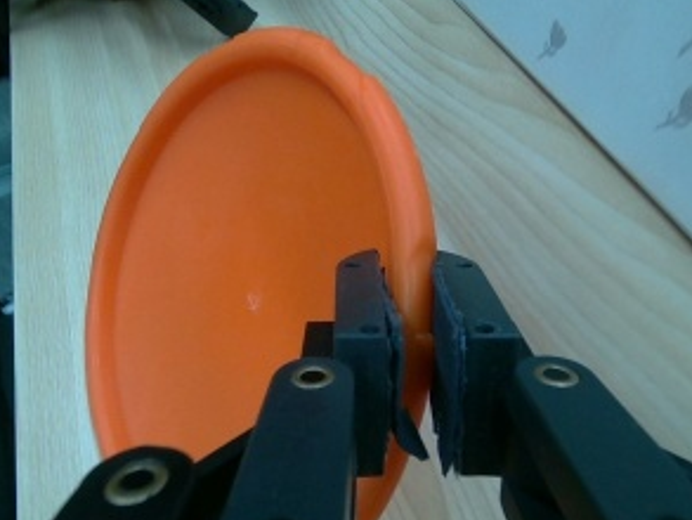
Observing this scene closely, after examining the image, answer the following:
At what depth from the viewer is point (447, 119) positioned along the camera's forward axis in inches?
9.88

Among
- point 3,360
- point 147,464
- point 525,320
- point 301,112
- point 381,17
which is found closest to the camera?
point 147,464

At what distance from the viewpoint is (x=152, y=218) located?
0.20 meters

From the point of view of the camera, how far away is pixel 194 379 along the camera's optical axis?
0.584ft

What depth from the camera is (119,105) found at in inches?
11.48

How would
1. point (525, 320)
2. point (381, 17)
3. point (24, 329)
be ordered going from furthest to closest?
point (381, 17)
point (24, 329)
point (525, 320)

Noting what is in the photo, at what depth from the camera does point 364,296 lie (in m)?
0.09

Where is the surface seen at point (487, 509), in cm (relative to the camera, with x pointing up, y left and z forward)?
(-7.4, -4.2, 15.2)

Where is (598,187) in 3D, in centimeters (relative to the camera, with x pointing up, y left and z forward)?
(3.1, -10.8, 21.6)

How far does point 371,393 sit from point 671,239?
17.5cm

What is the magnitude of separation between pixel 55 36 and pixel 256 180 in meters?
0.27

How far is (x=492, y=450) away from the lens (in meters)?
0.08

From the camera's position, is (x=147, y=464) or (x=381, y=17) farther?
(x=381, y=17)

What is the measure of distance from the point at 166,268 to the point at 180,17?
22.4 centimetres

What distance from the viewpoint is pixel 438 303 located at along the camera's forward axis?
0.290 ft

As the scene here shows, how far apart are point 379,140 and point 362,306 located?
40 millimetres

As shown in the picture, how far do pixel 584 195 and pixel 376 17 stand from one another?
176mm

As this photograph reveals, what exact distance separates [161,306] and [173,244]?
0.91 inches

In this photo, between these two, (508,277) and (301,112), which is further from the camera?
(508,277)

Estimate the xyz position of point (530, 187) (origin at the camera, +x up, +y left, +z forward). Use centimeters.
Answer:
(3.1, -8.0, 22.1)

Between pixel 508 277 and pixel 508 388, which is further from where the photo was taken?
pixel 508 277

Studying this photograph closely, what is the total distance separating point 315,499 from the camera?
0.165 feet

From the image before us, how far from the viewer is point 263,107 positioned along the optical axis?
0.17 m
